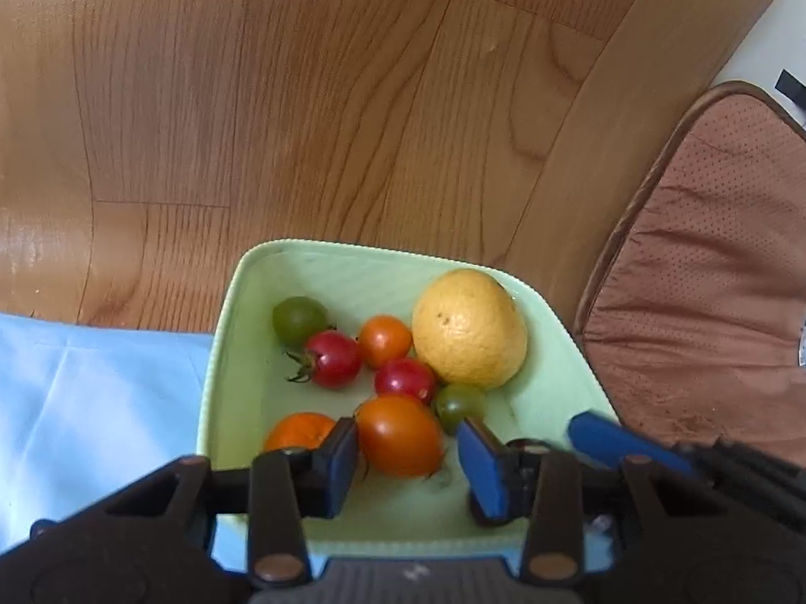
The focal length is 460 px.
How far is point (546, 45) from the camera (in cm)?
19.7
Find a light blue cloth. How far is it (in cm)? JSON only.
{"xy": [32, 391], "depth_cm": 16.7}
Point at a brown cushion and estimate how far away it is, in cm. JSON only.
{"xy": [733, 279], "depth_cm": 33.5}
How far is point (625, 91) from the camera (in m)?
0.222
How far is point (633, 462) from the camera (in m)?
0.091
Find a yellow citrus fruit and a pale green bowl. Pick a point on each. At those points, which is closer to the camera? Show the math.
Yellow citrus fruit: pixel (469, 327), depth ≈ 22.3 cm
Pale green bowl: pixel (230, 342), depth ≈ 18.1 cm
Comparison: 18.1 < 22.3
Closer to the camera: pale green bowl
